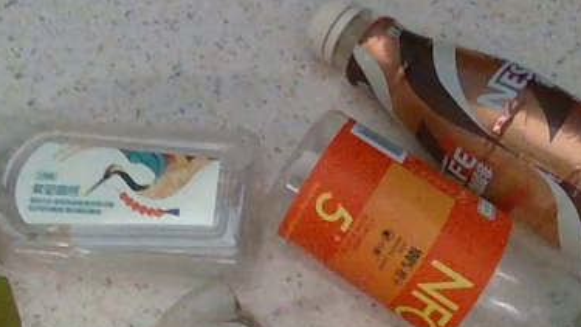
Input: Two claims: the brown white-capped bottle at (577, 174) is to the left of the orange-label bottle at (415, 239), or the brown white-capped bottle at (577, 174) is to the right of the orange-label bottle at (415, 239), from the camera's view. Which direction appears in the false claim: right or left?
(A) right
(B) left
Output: B
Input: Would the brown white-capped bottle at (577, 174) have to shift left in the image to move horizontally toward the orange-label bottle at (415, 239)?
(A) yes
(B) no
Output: A
